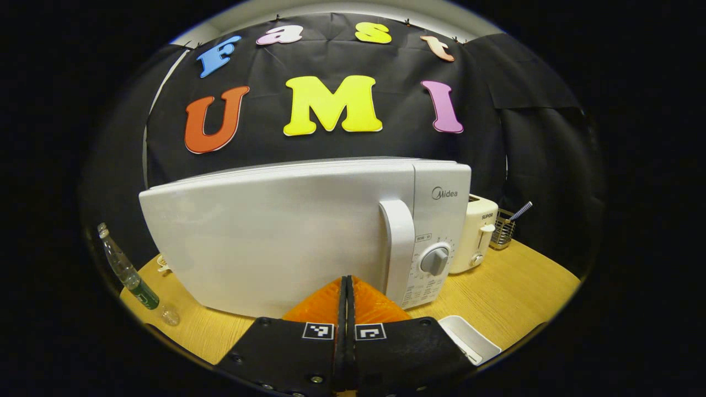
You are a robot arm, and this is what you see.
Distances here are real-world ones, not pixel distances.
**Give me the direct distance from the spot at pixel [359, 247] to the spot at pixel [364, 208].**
I'd say 4.1 cm.

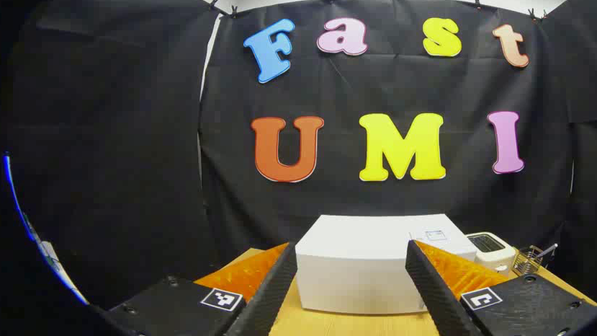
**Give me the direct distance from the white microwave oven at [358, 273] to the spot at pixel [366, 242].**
I'd say 9.4 cm.

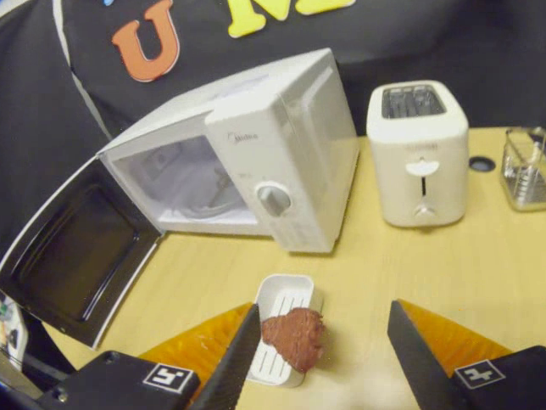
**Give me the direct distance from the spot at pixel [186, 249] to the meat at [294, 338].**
I'd say 35.3 cm.

